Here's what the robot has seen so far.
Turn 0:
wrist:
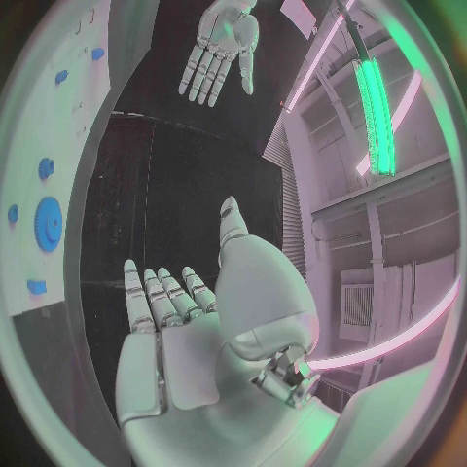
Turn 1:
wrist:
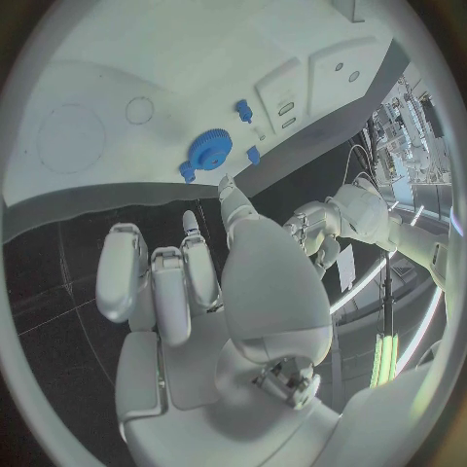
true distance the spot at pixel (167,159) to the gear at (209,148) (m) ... 0.056
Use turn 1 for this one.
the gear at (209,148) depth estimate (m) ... 0.145
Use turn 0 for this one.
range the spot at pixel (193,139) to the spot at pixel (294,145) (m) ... 1.525
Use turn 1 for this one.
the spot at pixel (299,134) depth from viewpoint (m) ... 0.236
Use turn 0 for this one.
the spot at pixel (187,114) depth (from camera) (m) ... 0.717
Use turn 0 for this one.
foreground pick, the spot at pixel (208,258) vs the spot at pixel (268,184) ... spot at pixel (208,258)
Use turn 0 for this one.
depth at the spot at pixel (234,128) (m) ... 0.892
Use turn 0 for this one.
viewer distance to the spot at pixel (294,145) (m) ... 1.610
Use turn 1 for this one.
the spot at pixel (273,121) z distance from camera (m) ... 0.156
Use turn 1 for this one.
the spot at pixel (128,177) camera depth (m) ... 0.129
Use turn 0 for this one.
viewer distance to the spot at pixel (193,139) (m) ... 0.797
